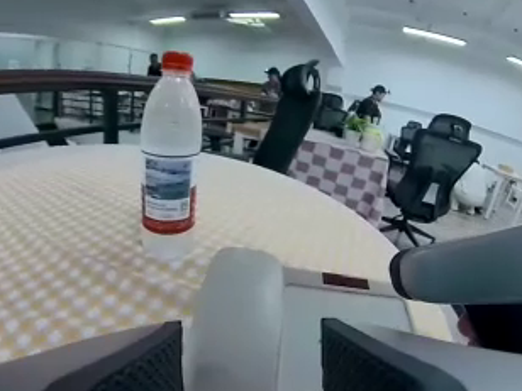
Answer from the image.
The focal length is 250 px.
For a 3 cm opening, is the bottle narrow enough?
no
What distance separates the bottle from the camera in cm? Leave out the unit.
23.1
